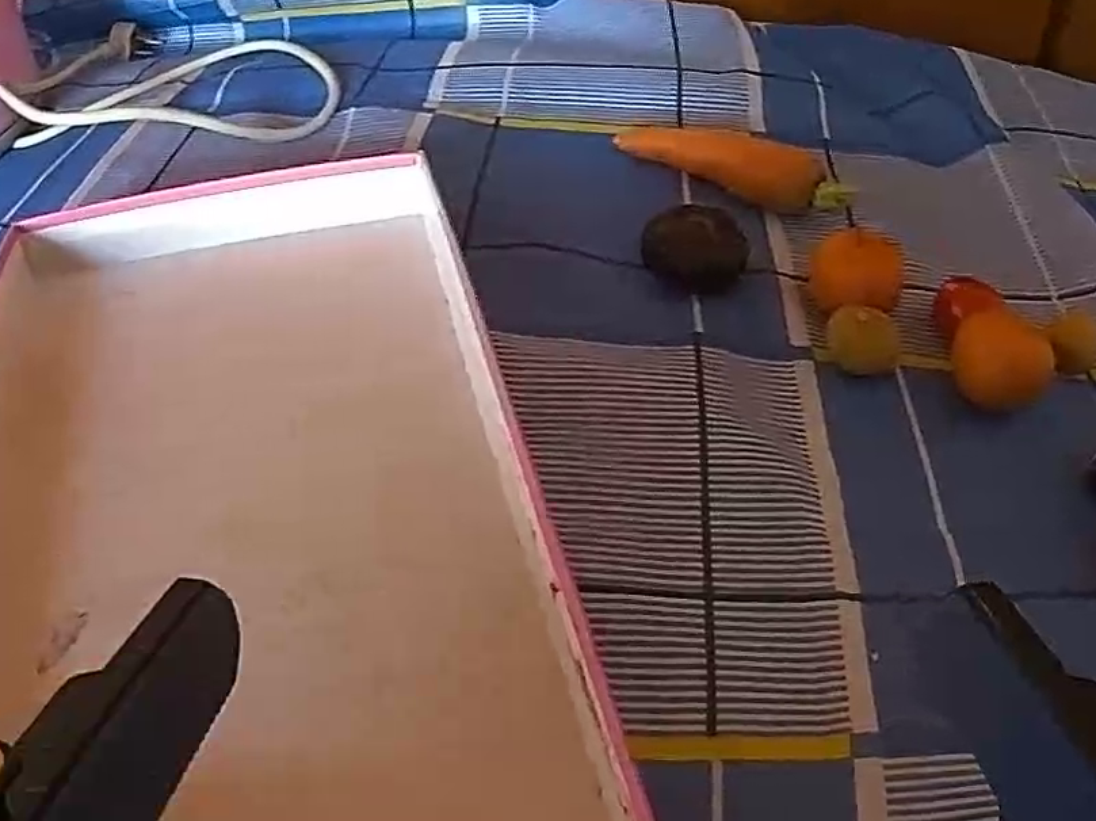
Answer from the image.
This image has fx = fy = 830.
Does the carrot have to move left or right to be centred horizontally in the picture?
left

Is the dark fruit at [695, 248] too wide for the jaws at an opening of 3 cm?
yes

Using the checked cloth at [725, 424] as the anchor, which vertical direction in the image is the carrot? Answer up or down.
up

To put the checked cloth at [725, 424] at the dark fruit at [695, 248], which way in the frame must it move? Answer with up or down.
up

